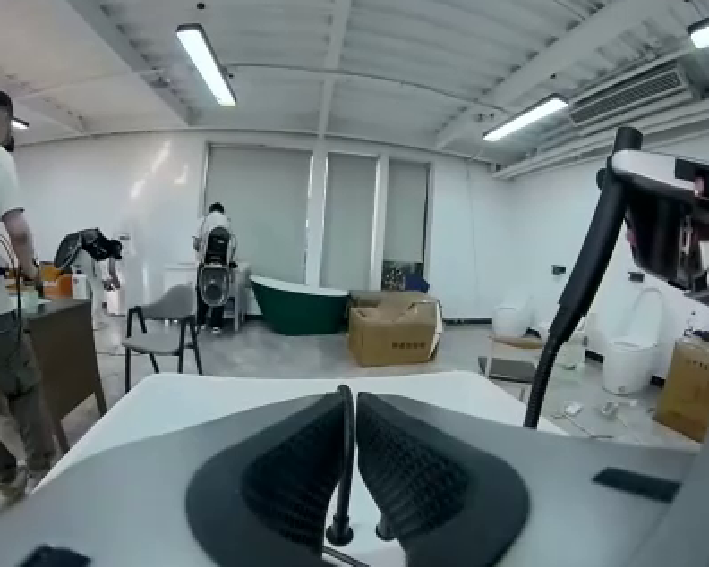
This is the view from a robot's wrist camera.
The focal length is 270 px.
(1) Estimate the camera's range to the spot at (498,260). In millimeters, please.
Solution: 4280 mm.
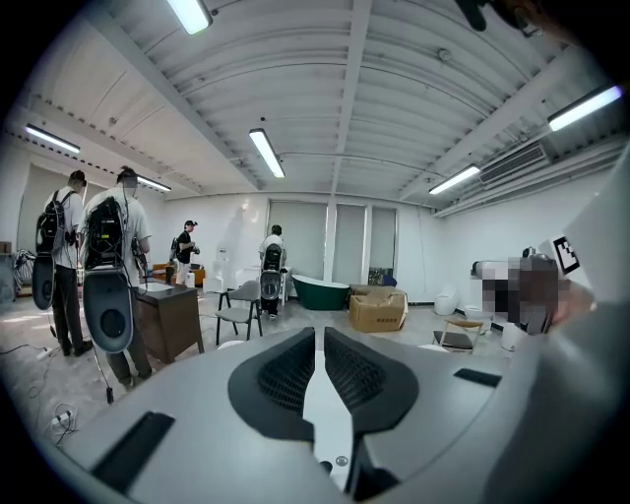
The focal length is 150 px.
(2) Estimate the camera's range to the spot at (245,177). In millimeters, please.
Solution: 2773 mm.
